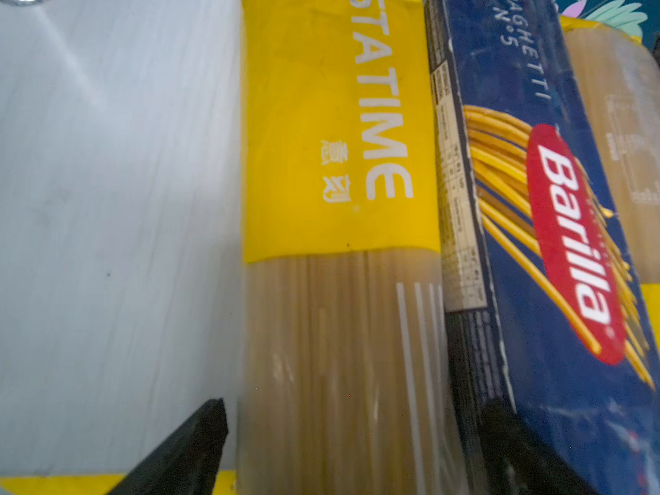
from the camera's view, the yellow-ended bag seen at (339, 163) is, relative to the box seen at (560, 254), on the left.
The yellow-ended bag seen at (339, 163) is the target; the vertical direction the box seen at (560, 254) needs to travel in the image is up.
